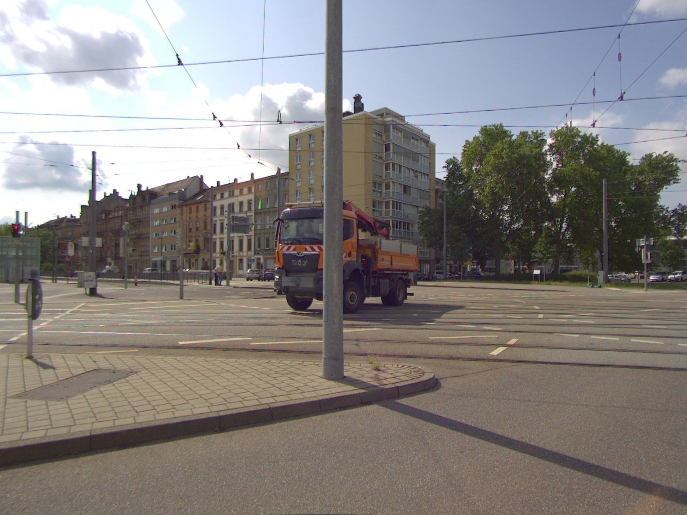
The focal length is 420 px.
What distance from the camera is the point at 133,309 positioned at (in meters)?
13.4

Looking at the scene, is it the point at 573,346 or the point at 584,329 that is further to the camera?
the point at 584,329

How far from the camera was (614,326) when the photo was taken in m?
10.4

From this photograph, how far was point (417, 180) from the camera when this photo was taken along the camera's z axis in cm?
6786

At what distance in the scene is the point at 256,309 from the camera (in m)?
13.7

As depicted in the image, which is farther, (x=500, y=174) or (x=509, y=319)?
(x=500, y=174)

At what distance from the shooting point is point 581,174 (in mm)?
51294

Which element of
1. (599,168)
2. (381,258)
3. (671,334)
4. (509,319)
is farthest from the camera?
(599,168)

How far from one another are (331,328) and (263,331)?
4.54m

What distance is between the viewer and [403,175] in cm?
6496

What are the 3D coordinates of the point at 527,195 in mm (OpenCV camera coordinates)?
(22009, -7112, 51841)

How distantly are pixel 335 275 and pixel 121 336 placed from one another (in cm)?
553

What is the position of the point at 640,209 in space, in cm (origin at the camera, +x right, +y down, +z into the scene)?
(3733, -577, 5478)

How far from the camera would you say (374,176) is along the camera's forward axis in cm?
6125

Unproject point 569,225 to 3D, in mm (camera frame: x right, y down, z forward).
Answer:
(32926, -4435, 63323)

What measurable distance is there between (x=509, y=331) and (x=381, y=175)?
5506 cm

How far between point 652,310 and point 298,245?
11.9 m

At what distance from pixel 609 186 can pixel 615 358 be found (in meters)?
54.2

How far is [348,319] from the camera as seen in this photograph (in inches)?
446

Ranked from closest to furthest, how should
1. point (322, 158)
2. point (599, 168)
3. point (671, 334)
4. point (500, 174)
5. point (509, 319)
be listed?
point (322, 158) → point (671, 334) → point (509, 319) → point (500, 174) → point (599, 168)

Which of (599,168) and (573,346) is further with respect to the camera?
(599,168)

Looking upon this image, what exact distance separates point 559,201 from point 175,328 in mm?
58046

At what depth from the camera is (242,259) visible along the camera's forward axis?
252 ft
